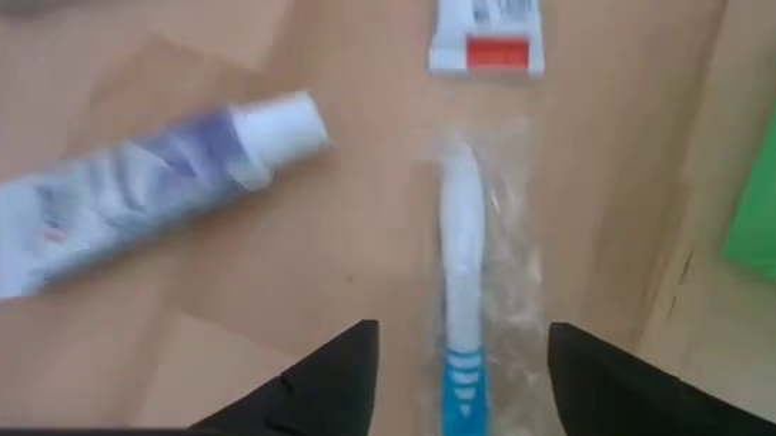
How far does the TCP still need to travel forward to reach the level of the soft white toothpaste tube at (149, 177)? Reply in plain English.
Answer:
The axial distance from the jaws to the soft white toothpaste tube at (149, 177) is 2.8 cm.
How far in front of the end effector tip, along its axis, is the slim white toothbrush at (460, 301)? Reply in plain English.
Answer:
Looking down the gripper's axis, the fingertips are behind the slim white toothbrush at (460, 301) by 2.8 cm.
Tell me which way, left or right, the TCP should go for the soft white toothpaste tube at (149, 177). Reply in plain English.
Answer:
Compared with the jaws, the soft white toothpaste tube at (149, 177) is off to the left.
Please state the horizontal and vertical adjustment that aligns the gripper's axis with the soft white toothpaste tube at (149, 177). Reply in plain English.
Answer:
To center the soft white toothpaste tube at (149, 177) on the tool axis, the gripper moves 8.6 cm left and 3.3 cm up.
